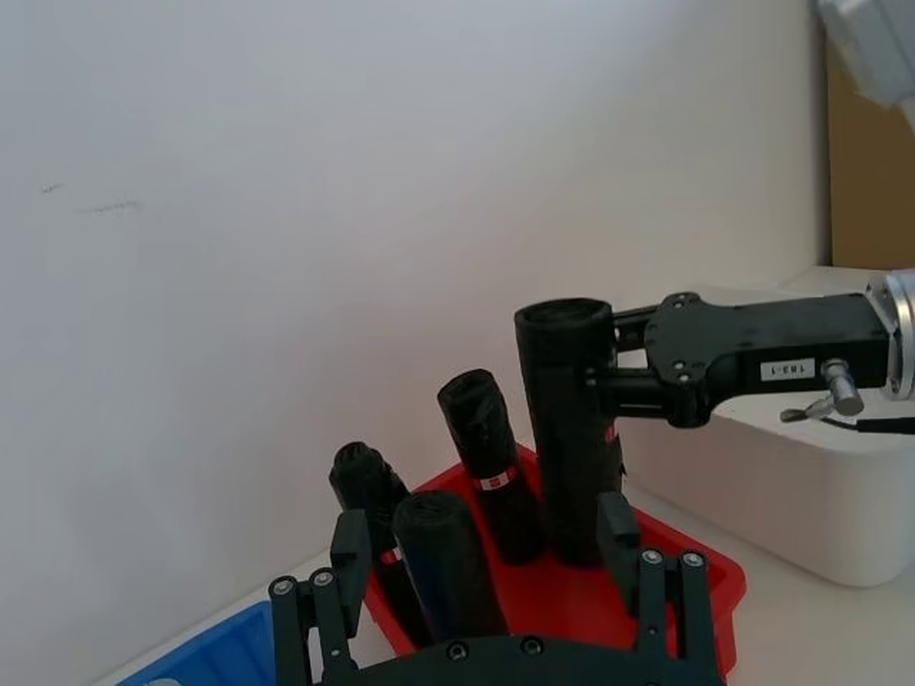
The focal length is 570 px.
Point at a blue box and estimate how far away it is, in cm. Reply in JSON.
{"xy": [233, 653], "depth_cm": 38.3}
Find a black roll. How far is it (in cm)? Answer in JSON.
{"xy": [472, 400], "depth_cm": 39.4}
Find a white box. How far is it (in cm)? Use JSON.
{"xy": [821, 493], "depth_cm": 32.7}
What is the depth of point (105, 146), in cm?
40.6
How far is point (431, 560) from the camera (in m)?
0.276
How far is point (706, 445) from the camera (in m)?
0.390
